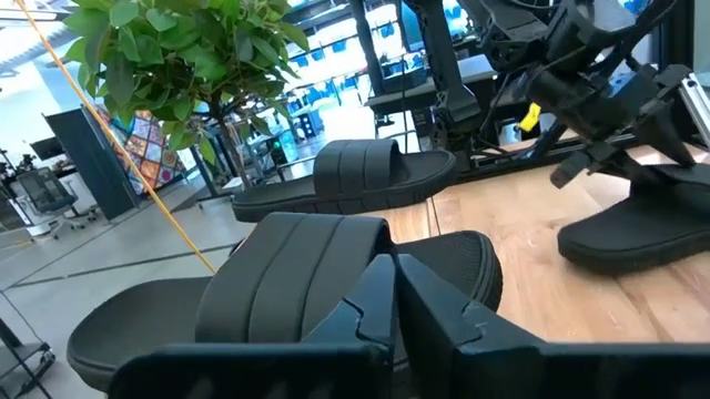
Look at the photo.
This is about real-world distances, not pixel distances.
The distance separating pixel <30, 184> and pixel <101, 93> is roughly 243.1 in.
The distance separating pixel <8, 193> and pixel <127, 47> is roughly 247.5 in.
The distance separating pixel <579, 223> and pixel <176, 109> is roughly 18.6 in.
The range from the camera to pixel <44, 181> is 194.0 in.
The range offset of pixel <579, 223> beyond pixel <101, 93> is 3.7 in.
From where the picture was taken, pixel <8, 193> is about 186.5 in away.
